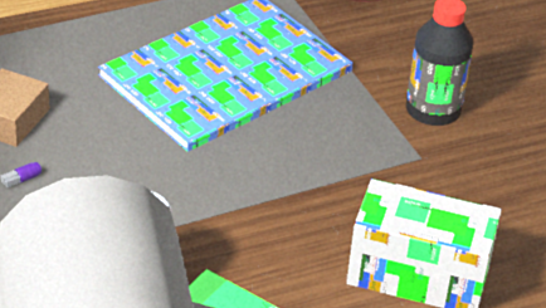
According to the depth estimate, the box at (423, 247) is 1.40 m from the camera.
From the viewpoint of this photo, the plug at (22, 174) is 1.52 m away.
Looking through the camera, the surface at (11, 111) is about 1.55 m away.
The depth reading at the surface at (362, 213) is 1.42 m.
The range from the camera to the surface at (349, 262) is 1.47 m.
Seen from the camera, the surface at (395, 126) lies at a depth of 1.63 m.
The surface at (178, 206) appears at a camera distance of 1.52 m.
